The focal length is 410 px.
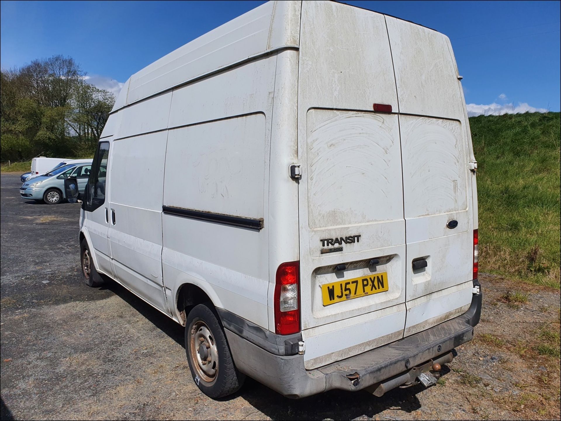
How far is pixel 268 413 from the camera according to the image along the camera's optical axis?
3.14 metres

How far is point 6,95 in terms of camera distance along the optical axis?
3716 centimetres

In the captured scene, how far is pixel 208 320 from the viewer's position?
3150mm

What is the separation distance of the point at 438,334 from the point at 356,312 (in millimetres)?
878

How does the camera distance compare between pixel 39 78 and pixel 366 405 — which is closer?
pixel 366 405

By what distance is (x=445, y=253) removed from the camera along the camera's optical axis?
3287mm

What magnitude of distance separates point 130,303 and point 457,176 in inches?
174

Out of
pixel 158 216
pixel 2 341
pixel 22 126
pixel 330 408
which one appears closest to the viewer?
pixel 330 408

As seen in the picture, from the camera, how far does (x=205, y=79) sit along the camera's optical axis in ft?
10.6

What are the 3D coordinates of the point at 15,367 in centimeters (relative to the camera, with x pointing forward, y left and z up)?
(394, 254, -150)

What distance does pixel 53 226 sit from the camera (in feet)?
37.6

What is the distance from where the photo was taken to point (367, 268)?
9.34 feet

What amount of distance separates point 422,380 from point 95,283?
4.89 meters

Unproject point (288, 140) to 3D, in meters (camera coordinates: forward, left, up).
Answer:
(2.48, -0.05, 0.42)

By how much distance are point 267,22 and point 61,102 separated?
41.9 metres

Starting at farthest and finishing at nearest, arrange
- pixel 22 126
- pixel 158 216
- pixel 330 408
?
pixel 22 126
pixel 158 216
pixel 330 408

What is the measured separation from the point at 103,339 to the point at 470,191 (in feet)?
13.1

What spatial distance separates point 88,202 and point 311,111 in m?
4.24

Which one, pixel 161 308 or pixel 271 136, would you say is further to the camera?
pixel 161 308

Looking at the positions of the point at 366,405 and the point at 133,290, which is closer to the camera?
the point at 366,405

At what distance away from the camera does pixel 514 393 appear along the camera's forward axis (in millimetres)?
3396

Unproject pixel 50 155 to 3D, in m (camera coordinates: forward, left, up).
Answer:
(37.25, 20.84, 4.97)

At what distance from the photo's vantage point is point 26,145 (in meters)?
37.1
